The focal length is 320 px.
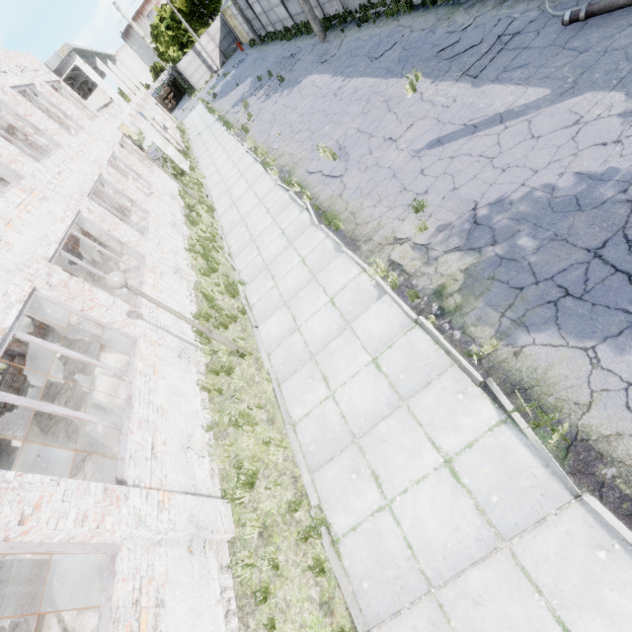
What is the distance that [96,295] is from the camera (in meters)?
7.06

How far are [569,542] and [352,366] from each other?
356cm

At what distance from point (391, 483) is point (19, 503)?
14.9 feet

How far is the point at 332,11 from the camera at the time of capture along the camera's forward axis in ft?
63.4

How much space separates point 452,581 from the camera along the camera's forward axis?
3602mm

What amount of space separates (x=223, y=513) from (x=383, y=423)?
3.38 m

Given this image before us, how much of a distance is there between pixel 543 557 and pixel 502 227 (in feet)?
15.4

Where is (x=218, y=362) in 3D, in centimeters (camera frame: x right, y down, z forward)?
(-262, 126, 852)

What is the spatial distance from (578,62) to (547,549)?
339 inches

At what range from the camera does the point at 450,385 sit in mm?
4684

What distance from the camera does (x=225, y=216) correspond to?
13.8 metres

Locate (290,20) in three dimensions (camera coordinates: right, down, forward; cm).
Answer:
(-198, -2331, 2491)

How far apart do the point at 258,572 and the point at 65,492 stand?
306cm

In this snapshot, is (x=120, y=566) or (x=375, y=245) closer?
(x=120, y=566)

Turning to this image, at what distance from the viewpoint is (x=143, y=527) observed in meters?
4.46

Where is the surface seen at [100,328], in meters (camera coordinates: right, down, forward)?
(-4.92, 0.28, 7.20)

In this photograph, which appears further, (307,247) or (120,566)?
(307,247)

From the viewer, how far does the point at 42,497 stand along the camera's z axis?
12.5 ft

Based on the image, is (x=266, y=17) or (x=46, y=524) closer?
(x=46, y=524)

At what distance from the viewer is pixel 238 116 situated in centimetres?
2208

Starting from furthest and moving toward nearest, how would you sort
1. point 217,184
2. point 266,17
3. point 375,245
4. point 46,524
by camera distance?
point 266,17 > point 217,184 > point 375,245 > point 46,524

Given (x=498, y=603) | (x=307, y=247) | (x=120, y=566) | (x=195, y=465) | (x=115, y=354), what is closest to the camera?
(x=498, y=603)

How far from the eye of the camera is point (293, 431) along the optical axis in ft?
19.4
